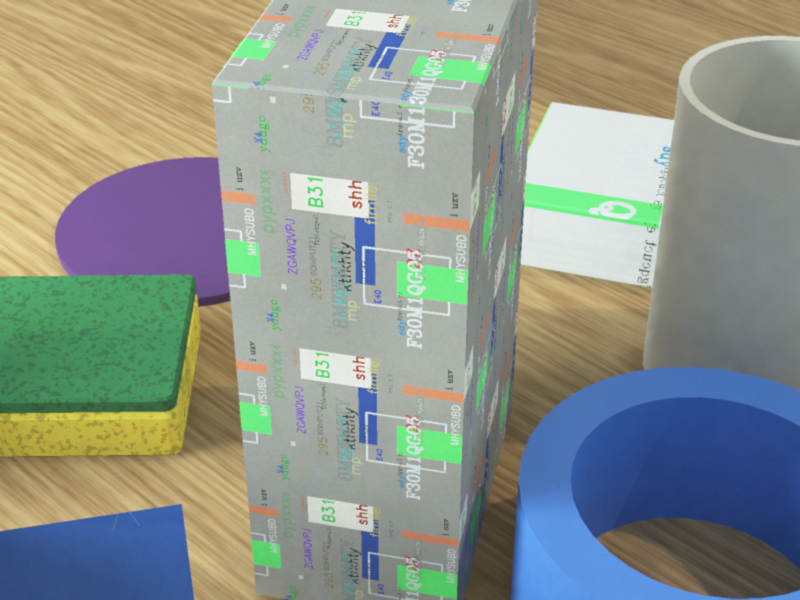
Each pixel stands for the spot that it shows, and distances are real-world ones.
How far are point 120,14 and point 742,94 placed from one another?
0.375 metres

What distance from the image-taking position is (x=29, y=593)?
33.8 centimetres

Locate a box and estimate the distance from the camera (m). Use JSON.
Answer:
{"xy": [596, 193], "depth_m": 0.526}

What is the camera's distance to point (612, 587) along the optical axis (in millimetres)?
343

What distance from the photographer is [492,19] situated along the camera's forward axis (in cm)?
33.3

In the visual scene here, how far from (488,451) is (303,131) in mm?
142

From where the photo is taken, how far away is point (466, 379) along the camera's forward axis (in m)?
0.344

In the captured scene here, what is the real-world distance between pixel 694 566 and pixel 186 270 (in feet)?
0.729

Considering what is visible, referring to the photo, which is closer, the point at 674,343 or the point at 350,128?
the point at 350,128

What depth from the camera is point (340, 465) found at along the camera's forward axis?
1.202 feet

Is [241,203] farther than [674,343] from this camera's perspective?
No

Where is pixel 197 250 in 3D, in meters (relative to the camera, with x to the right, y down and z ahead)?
(-0.078, -0.019, 0.541)

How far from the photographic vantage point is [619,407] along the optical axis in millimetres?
398

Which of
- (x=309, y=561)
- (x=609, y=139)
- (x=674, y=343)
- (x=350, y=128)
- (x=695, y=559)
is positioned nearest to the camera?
(x=350, y=128)

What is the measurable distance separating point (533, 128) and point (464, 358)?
30.7 centimetres

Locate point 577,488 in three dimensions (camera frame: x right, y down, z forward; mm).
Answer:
(50, 53, 396)

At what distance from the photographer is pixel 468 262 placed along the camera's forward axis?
32.0 centimetres

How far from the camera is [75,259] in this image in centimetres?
53.6
